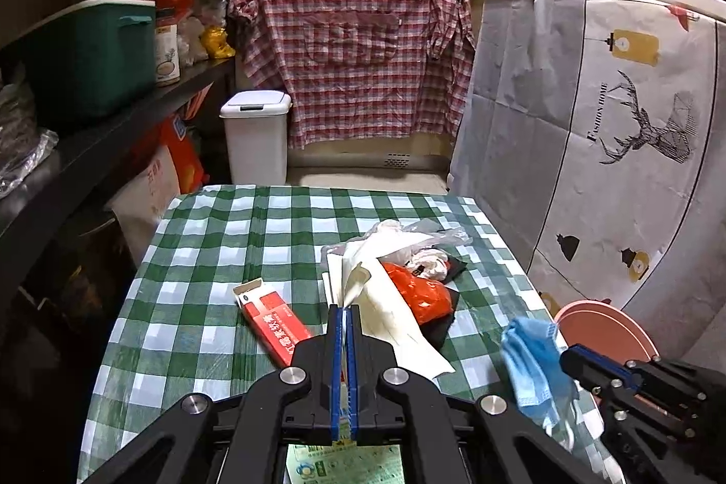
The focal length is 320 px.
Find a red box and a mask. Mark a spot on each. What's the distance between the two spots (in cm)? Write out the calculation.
Red box: at (273, 321), depth ≈ 25.7 cm
Mask: at (531, 362), depth ≈ 19.1 cm
Gap across the image ≈ 20.1 cm
Depth gap = 25.7 − 19.1 = 6.6 cm
Distance = √(gap across the image² + depth gap²) = √(20.1² + 6.6²) = 21.2 cm
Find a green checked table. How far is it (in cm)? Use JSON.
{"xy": [222, 238], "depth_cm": 37.4}
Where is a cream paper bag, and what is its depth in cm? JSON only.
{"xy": [388, 311], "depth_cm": 14.4}
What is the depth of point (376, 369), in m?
0.08
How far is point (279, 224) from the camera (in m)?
0.41
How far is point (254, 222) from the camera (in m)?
0.41
